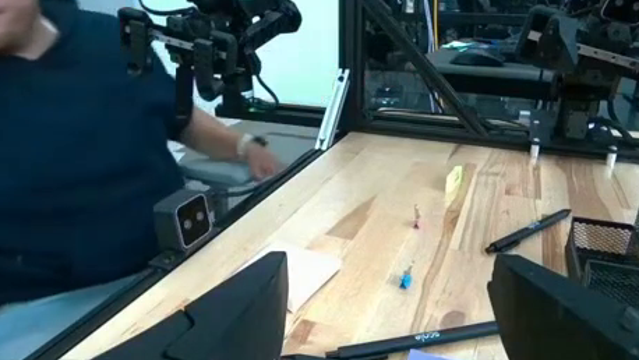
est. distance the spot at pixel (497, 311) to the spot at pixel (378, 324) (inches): 10.3
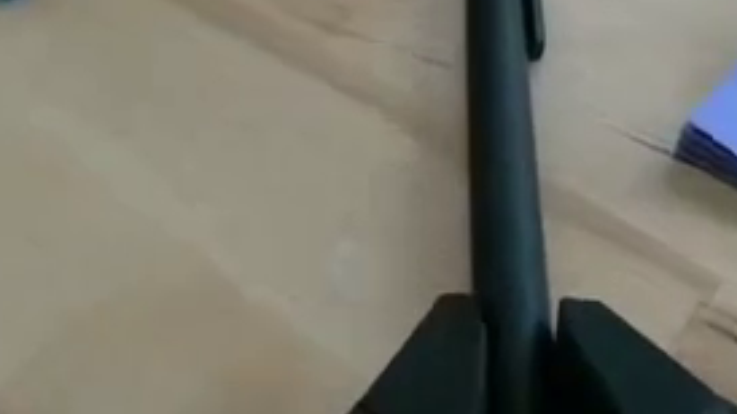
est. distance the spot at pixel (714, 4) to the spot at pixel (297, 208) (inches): 3.5
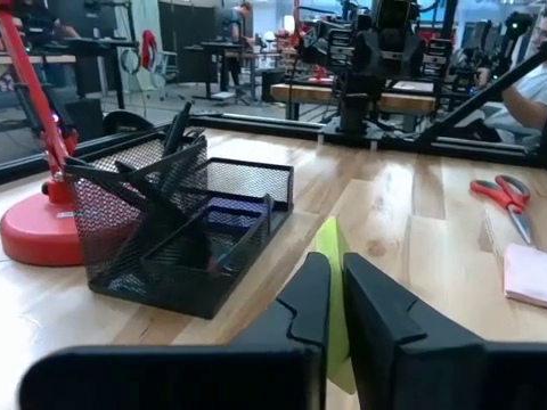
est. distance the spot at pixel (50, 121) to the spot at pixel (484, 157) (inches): 26.6
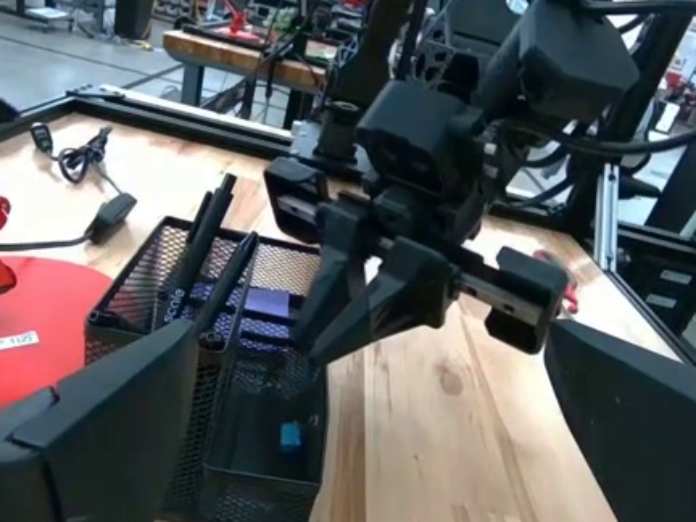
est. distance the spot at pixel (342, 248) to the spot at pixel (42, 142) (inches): 17.5
